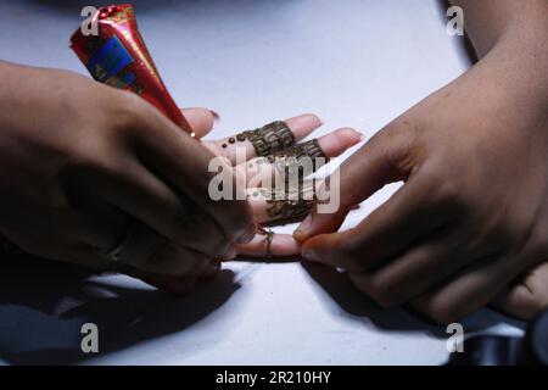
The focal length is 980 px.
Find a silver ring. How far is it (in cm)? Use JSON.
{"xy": [119, 245], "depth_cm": 44.1}
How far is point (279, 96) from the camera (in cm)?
59.6
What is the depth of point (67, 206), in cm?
42.3
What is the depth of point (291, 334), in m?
0.47
